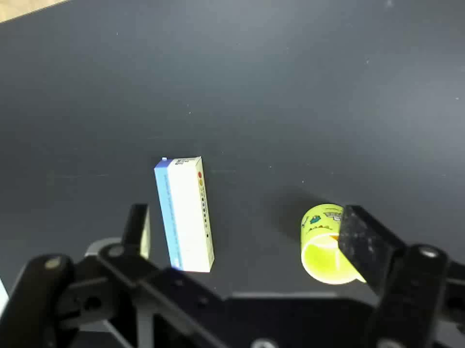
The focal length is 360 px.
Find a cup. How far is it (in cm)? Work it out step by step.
Position in the image: (327, 266)
Opposite edges: (313, 207), (337, 284)
Span in the image = sqrt((337 - 313)^2 + (284 - 207)^2) = 81 px
Real span: about 12.3 cm
Distance from the camera = focal length * real span / span in the image = 360 * 12.3 / 81 = 54.7 cm
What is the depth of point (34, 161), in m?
0.713
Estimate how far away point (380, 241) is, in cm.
12.9
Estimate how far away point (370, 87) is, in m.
0.498
